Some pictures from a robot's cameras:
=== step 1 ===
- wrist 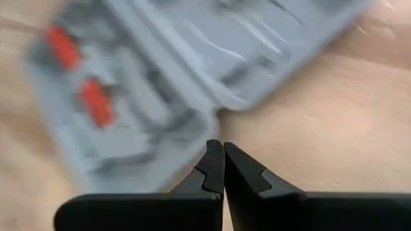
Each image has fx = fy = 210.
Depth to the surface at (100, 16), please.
0.201 m.

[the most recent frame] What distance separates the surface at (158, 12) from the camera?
0.177 m.

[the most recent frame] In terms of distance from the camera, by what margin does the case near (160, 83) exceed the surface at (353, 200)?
0.130 m.

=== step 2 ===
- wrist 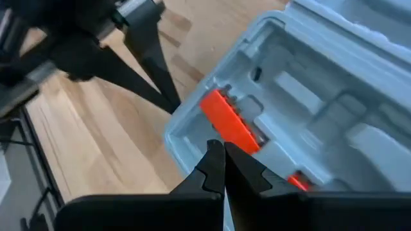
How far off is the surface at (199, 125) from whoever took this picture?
0.166 m.

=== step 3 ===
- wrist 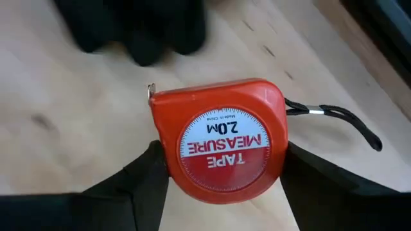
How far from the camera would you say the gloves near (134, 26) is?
0.115 m.

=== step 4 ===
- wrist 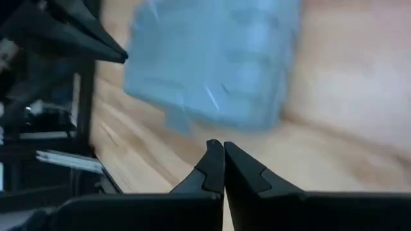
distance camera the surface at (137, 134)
0.352 m.

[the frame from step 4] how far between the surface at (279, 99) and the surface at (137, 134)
0.259 m.

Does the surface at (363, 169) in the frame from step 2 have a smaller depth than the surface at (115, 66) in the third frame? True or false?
True.

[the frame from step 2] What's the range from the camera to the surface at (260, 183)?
0.063 m.

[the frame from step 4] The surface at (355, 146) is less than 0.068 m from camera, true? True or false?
False.

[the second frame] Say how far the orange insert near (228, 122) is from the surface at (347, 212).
0.108 m.

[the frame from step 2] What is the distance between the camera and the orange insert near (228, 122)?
0.141 m.

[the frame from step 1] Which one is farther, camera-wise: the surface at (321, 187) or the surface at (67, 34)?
The surface at (67, 34).

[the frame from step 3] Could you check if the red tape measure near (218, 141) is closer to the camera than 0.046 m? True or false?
False.

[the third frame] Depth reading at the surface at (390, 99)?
0.129 m.

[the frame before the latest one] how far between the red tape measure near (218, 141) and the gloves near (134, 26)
0.079 m.

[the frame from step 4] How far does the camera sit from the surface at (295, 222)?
0.039 m.

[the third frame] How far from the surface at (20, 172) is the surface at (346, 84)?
0.259 m.

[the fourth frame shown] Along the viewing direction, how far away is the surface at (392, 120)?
0.123 m.

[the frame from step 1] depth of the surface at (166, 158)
0.157 m.

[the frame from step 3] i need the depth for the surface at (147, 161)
0.079 m.

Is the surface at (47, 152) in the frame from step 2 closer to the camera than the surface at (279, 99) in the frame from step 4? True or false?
False.

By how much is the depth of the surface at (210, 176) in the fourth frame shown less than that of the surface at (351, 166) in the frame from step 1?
0.057 m.

